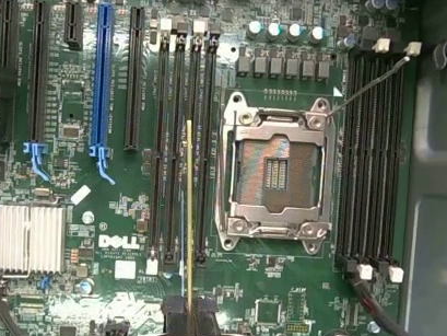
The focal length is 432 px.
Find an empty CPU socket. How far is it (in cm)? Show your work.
Location: (273, 168)
Opposite edges: (272, 237), (278, 108)
Span in pixels = sqrt((278 - 272)^2 + (237 - 108)^2) = 129 px
Physical span ≈ 8.4 cm
Depth = focal length * physical span / span in pixels = 432 * 8.4 / 129 = 28.1 cm
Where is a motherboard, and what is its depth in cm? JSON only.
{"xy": [90, 229], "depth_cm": 28.2}
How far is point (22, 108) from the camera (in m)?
0.278
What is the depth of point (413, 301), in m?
0.279
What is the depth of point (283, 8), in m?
0.281
